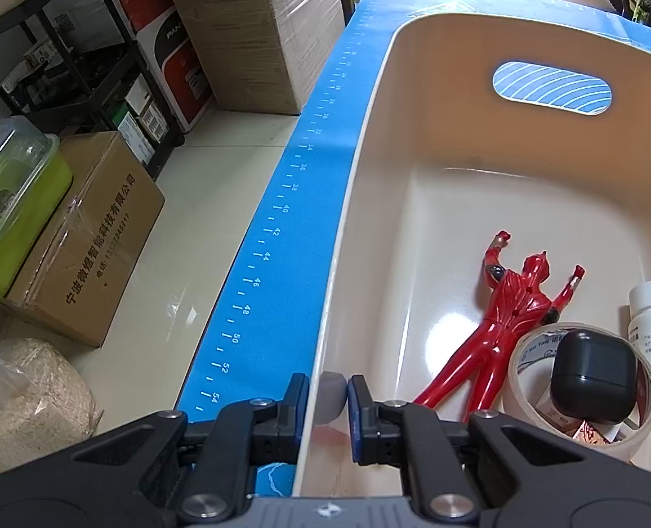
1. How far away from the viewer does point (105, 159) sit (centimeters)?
approx. 70.5 centimeters
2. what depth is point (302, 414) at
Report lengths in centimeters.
approx. 10.4 centimeters
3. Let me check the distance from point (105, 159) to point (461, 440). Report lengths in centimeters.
approx. 80.1 centimeters
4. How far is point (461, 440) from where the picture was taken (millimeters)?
approx. 87 millimeters
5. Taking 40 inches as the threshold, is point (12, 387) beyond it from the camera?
nope
